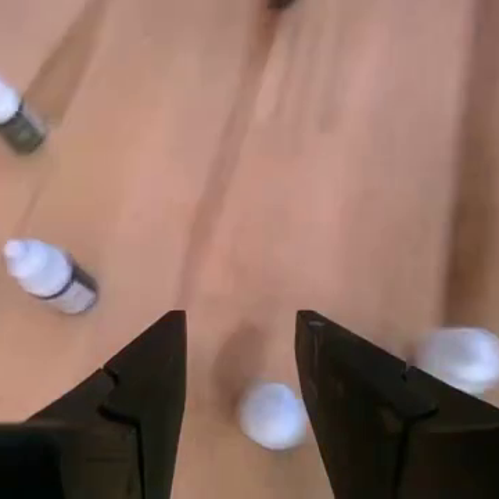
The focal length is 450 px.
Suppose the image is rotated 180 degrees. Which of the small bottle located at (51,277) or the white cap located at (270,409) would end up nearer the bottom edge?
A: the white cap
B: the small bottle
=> B
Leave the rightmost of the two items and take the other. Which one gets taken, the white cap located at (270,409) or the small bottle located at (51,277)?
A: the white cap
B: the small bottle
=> B
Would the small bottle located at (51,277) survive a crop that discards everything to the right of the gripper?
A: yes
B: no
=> A
